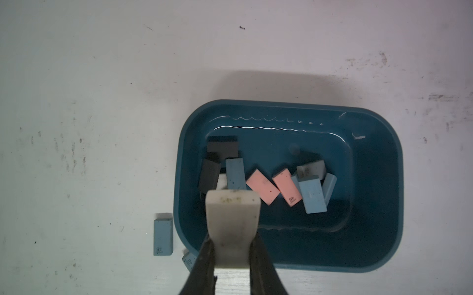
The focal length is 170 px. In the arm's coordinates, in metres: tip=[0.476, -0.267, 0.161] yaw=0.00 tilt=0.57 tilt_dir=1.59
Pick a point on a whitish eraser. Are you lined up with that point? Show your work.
Whitish eraser: pixel (232, 212)
Where the gripper would land: (234, 239)
Offset right in the picture ≈ 0.000 m
Offset up in the picture ≈ 0.020 m
Picture right, in the arm's axes = (cos(yaw), sin(yaw)) = (cos(0.00), sin(0.00)) = (1.000, 0.000)
Picture up, in the arm's axes = (-sin(yaw), cos(yaw)) = (0.000, 1.000)
Move = offset right · picture right + offset up · picture up = 0.000 · (1.000, 0.000) + 0.020 · (0.000, 1.000) = (0.000, 0.020) m
Goal = tip + move = (0.476, -0.267) + (0.000, 0.020) = (0.476, -0.247) m
Distance to move = √(0.000² + 0.020²) = 0.02000 m
Lined up (within 0.02 m)? 0.02000 ≥ 0.02, so no
